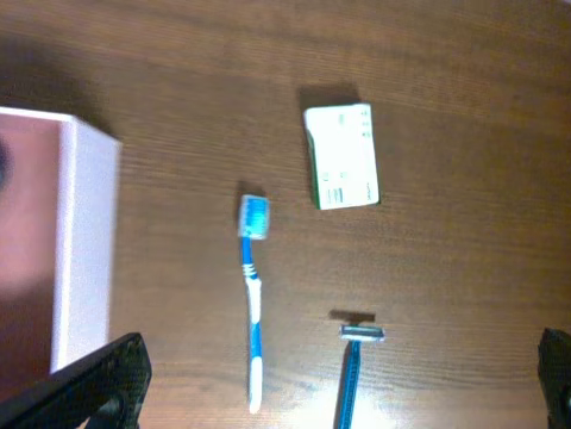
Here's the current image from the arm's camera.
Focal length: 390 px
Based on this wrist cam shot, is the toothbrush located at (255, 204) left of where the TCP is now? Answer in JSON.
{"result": true}

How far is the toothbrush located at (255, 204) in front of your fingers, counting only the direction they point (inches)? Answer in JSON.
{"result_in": 9.1}

